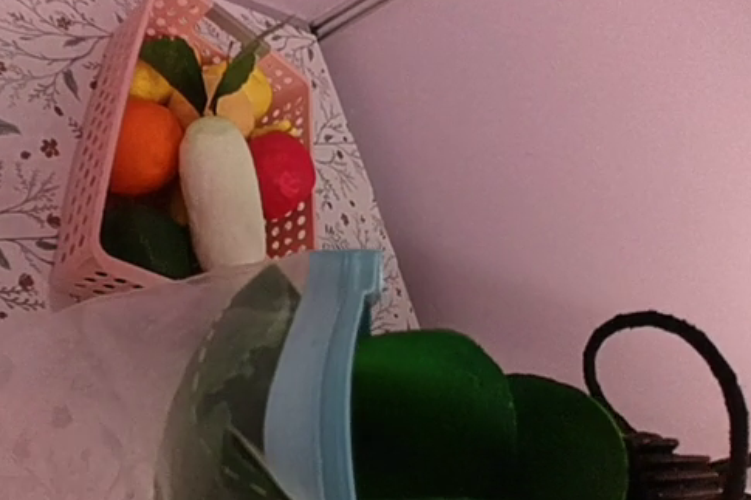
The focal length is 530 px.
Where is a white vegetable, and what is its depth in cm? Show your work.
Pixel: (220, 189)
Edges: (184, 197), (258, 184)
Size in the image = √((258 − 184)² + (197 − 184)²) = 75 px
True size ≈ 5.3 cm
Depth = focal length × true size / size in the image = 530 × 5.3 / 75 = 37.5 cm
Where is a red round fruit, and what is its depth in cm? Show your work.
Pixel: (282, 160)
Edges: (277, 132), (293, 210)
Size in the image = √((293 − 277)² + (210 − 132)²) = 80 px
True size ≈ 6.8 cm
Depth = focal length × true size / size in the image = 530 × 6.8 / 80 = 45.0 cm
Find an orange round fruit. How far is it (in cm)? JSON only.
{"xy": [144, 166], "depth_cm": 34.3}
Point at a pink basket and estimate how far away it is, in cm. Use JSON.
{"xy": [175, 8], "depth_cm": 41.1}
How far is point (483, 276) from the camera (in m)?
0.778
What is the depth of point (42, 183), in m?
0.327
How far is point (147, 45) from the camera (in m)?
0.359
